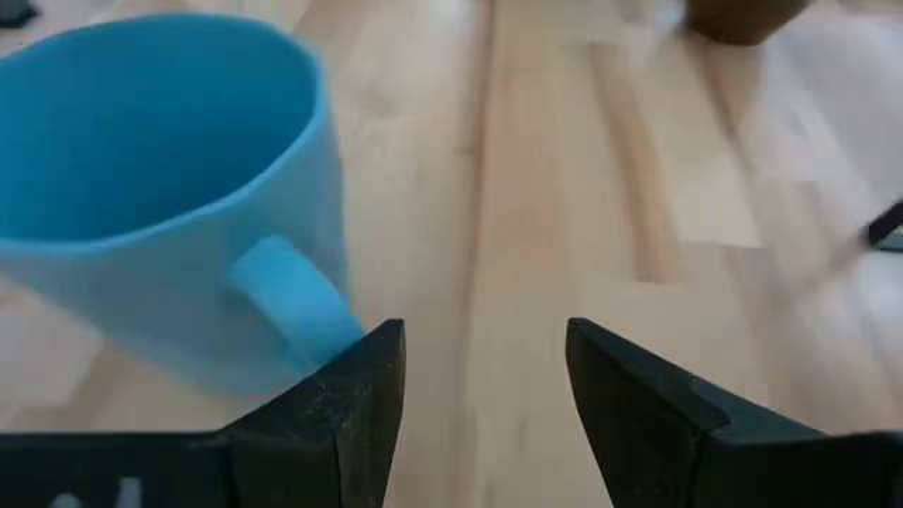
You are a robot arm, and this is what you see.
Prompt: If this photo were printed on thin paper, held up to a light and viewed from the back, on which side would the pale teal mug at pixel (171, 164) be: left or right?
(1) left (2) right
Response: 2

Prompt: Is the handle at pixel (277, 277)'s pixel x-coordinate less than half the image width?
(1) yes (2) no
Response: 1

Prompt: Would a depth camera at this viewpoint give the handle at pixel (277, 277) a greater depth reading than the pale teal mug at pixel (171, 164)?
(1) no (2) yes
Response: 1

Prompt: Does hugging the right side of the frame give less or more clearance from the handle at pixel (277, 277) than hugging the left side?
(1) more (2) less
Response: 1

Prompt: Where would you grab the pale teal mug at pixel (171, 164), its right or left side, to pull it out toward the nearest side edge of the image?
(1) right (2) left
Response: 2

